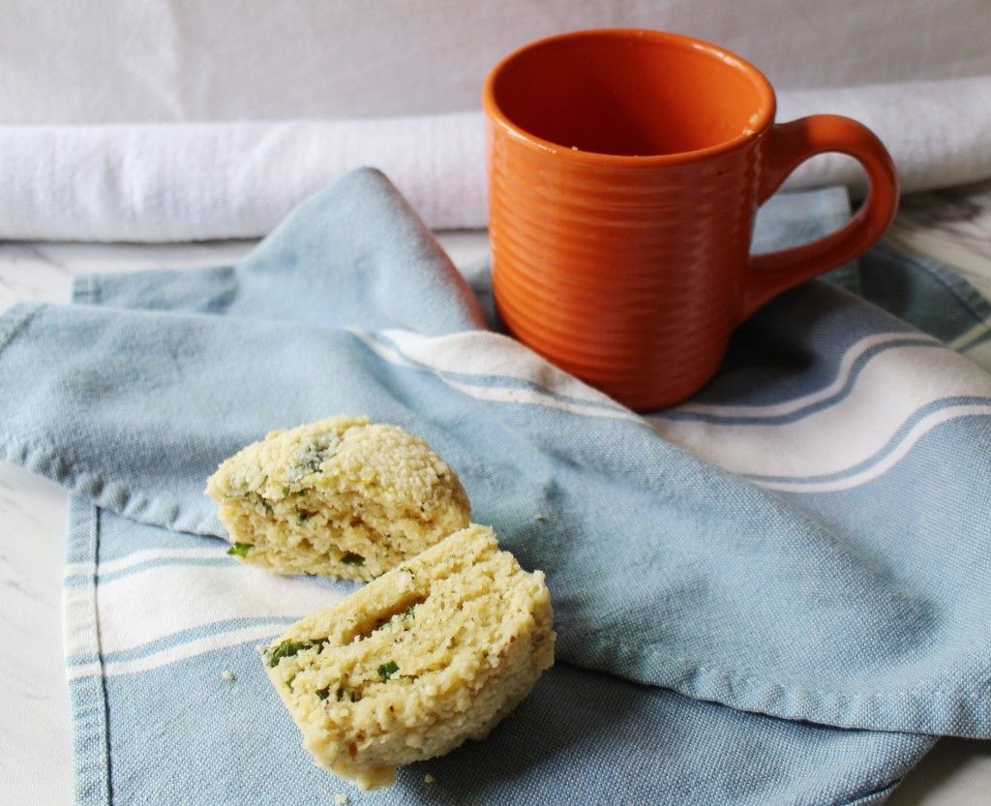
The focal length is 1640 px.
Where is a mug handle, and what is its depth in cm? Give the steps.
Pixel: (840, 240)
Endpoints: (743, 319), (856, 123)
Size in the image = sqrt((856 - 743)**2 + (319 - 123)**2) = 226 px
Physical size ~ 7.0 cm
Distance from the camera = focal length * physical size / size in the image = 1640 * 7.0 / 226 = 50.8 cm
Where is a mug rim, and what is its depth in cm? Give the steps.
Pixel: (634, 159)
Endpoints: (482, 99), (775, 99)
Size in the image = 775 - 482 = 293 px
Physical size ~ 8.5 cm
Distance from the camera = focal length * physical size / size in the image = 1640 * 8.5 / 293 = 47.6 cm
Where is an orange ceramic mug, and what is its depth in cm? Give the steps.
Pixel: (649, 204)
Endpoints: (492, 231), (893, 165)
Size in the image = sqrt((893 - 492)**2 + (231 - 165)**2) = 406 px
Physical size ~ 12.3 cm
Distance from the camera = focal length * physical size / size in the image = 1640 * 12.3 / 406 = 49.7 cm
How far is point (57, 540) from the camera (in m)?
0.48
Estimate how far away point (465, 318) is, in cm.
51.6
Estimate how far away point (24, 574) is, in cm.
47.0
